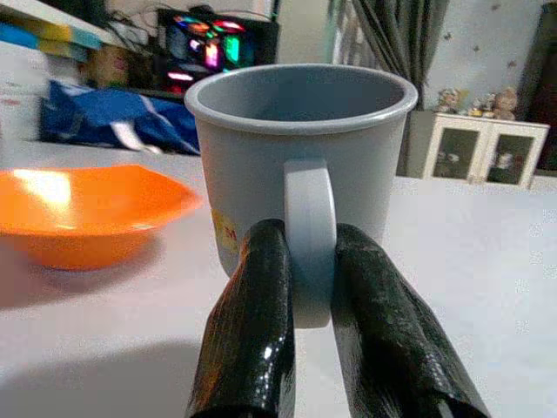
Prompt: How far away from the viewer does point (524, 395) sit?
Response: I'd say 19.8 centimetres.

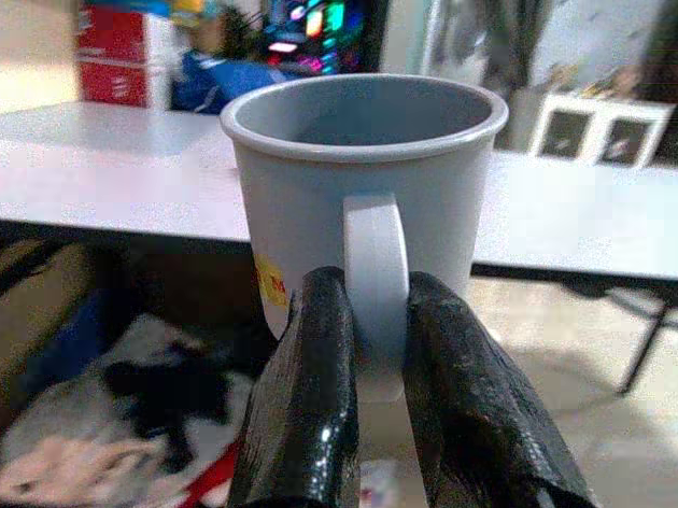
Prompt: How far away from the viewer does point (309, 195) sit?
Response: I'd say 10.5 centimetres.

